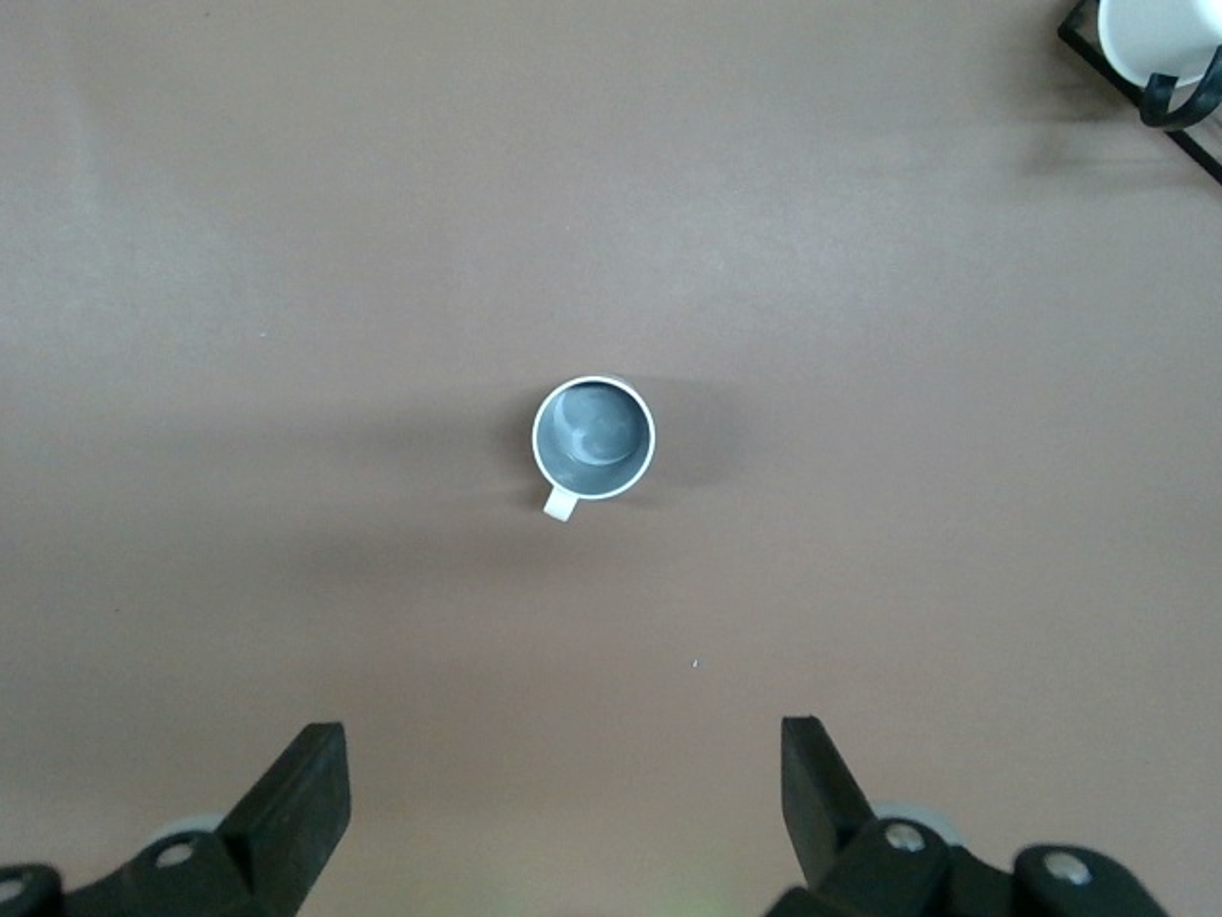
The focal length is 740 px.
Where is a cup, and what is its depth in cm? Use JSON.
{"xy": [592, 434], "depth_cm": 58.6}
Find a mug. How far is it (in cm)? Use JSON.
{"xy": [1159, 42], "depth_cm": 44.6}
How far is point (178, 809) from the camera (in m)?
0.668
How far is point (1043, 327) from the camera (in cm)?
56.2
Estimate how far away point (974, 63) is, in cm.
52.6
